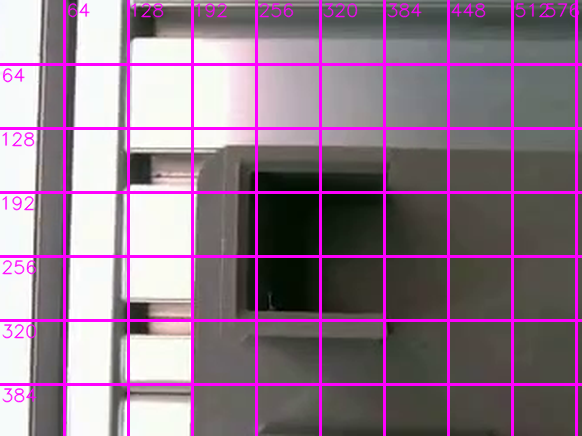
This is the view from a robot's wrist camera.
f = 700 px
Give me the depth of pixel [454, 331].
It's about 0.170 meters away.
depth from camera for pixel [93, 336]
Looks like 0.186 meters.
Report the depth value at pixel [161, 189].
Pixel [161, 189] sits about 0.189 meters away.
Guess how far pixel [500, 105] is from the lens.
The depth is 0.183 meters.
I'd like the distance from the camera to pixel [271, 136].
0.187 meters from the camera.
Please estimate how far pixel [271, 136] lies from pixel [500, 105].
Somewhere around 0.061 meters.
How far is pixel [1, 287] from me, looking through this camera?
Looks like 0.190 meters.
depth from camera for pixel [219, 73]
The depth is 0.192 meters.
